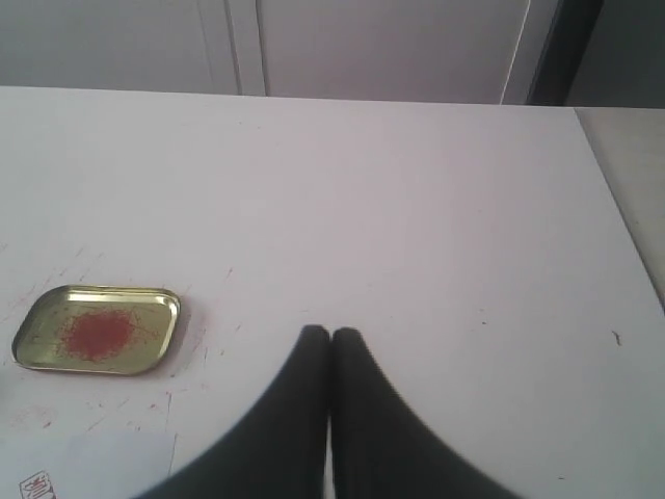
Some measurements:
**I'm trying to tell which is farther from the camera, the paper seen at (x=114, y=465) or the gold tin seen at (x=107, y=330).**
The gold tin.

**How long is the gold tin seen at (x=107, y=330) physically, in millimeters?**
Approximately 140 millimeters.

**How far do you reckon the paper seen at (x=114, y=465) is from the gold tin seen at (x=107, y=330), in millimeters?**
Approximately 121 millimeters.

